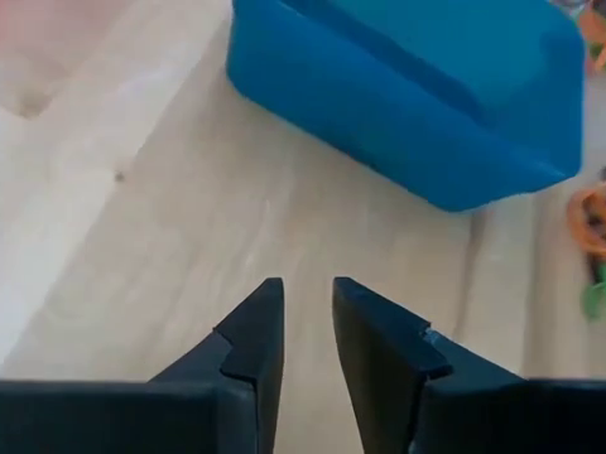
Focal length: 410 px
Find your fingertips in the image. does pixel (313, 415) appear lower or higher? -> lower
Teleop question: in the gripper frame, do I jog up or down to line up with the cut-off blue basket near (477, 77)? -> up
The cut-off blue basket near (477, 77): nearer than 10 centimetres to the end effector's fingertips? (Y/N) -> N
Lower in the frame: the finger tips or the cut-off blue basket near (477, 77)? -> the finger tips
